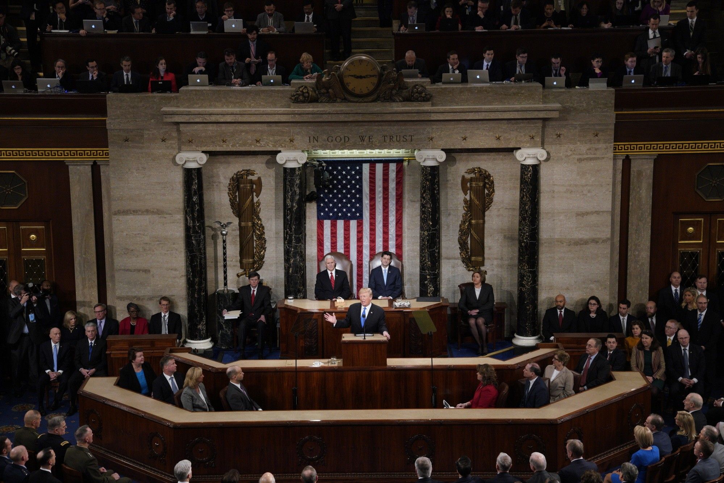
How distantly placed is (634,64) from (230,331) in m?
8.87

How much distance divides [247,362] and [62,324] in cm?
473

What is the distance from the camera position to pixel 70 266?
49.7 feet

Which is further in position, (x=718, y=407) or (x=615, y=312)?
(x=615, y=312)

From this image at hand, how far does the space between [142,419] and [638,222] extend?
9.54m

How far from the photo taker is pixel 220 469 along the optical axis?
10.2 m

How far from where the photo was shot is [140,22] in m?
16.3

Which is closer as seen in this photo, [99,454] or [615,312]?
[99,454]

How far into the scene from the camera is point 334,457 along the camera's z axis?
1021cm

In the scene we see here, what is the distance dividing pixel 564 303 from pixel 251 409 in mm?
6295

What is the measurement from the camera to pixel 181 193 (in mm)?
15039

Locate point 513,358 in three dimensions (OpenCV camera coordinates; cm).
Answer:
(223, 172, 1212)

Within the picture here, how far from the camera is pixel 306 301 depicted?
14664 mm

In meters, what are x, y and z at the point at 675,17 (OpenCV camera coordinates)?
(6.86, -4.91, 18.06)

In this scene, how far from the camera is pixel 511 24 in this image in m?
16.4

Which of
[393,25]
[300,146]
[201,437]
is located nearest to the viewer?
[201,437]

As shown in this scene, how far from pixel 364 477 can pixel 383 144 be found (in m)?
6.49

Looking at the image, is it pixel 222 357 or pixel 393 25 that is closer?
pixel 222 357

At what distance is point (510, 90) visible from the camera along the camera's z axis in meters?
14.5

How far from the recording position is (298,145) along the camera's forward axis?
14.7m

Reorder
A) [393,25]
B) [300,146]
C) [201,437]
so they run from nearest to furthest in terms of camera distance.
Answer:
[201,437] < [300,146] < [393,25]

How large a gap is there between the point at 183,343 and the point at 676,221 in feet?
30.8

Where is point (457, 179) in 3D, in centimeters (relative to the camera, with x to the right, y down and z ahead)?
(179, -116, 1548)
